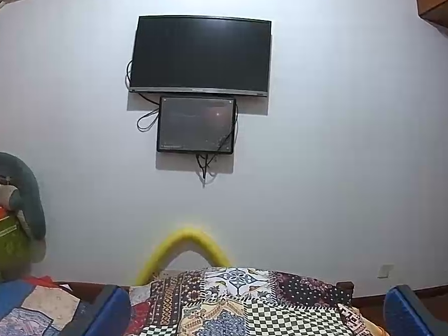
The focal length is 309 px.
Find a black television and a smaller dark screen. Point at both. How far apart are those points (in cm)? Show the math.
Black television: pixel (200, 55), depth ≈ 145.2 cm
Smaller dark screen: pixel (197, 125), depth ≈ 150.3 cm
Gap across the image ≈ 37.3 cm
Depth gap = 150.3 - 145.2 = 5.1 cm
Straight-line distance = sqrt(gap across the image^2 + depth gap^2) = sqrt(37.3^2 + 5.1^2) = 37.6 cm
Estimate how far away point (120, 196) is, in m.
1.561
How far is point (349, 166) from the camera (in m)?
1.744
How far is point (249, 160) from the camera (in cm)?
164.8
